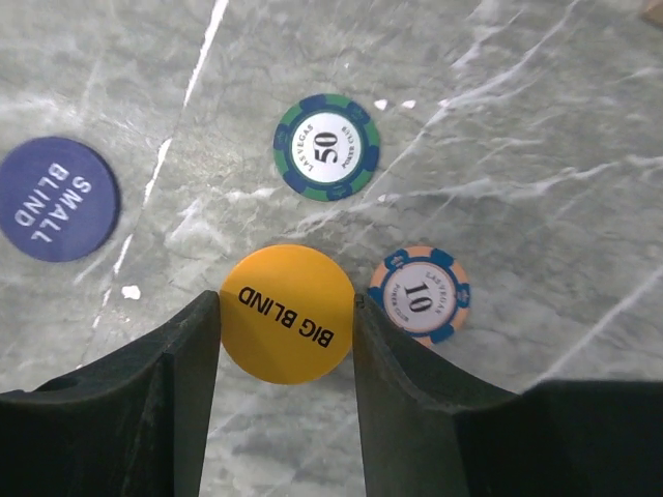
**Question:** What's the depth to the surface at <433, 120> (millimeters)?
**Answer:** 174mm

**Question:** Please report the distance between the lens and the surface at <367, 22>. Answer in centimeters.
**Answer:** 16.8cm

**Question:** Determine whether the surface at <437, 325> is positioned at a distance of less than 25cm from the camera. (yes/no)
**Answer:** yes

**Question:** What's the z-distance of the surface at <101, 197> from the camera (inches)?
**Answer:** 6.5in

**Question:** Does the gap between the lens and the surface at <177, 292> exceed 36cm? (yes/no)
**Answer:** no

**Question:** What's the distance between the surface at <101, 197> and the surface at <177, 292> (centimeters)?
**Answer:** 4.7cm

